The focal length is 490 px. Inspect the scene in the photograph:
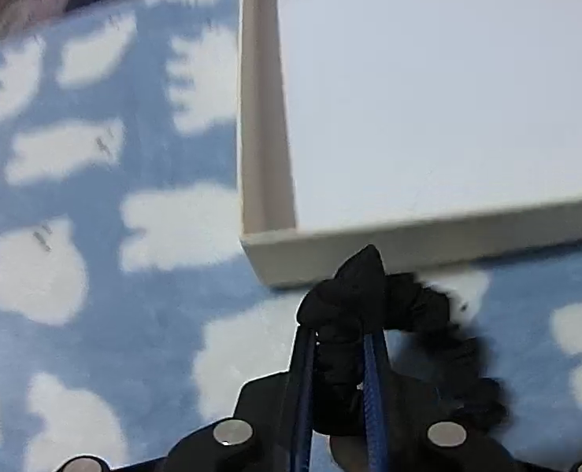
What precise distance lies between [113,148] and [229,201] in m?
0.074

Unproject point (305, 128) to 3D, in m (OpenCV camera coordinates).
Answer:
(0.006, -0.049, 0.217)

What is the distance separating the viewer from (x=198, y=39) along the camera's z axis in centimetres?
26.7

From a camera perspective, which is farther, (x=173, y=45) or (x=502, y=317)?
(x=173, y=45)

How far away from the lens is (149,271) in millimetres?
190

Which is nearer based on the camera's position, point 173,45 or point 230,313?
point 230,313

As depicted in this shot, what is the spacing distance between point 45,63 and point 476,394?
0.315m

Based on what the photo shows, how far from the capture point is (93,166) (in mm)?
224

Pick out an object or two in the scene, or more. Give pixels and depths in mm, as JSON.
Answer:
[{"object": "black scrunchie", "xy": [419, 314], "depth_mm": 135}, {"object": "white tray", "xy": [573, 207], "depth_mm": 143}]

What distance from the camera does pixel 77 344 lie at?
0.581 ft

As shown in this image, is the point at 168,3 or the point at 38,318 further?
the point at 168,3

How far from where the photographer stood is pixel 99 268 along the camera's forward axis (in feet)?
0.636

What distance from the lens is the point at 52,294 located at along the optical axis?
0.623 ft

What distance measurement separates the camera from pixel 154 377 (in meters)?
0.167

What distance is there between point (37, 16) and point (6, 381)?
84.7 centimetres

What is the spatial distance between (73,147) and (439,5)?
0.729ft

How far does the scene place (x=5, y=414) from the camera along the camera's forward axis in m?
0.164

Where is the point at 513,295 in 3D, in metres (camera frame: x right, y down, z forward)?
(0.081, 0.022, 0.164)
